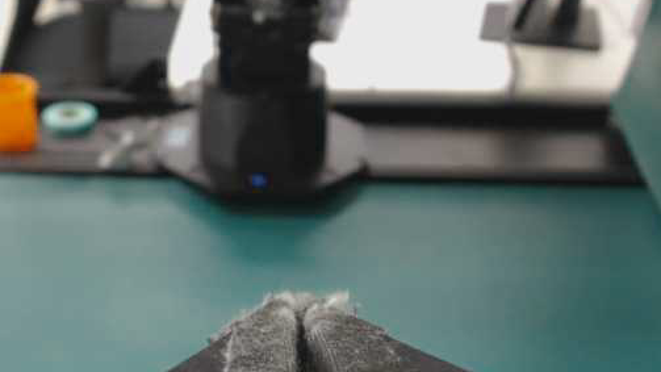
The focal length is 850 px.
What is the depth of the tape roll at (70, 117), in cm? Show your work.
Real size: about 5.9 cm
Edge pixels: (41, 118), (97, 118)
Size in pixels = 97 - 41 = 56 px
Depth = focal length * real size / size in pixels = 850 * 5.9 / 56 = 89.6 cm
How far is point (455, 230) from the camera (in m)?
0.764
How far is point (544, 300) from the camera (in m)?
0.676
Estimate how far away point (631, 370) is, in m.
0.606
